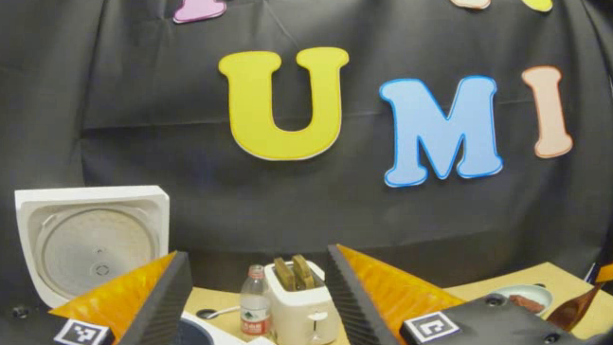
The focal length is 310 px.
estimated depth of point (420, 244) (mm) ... 764
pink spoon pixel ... No pink spoon in view
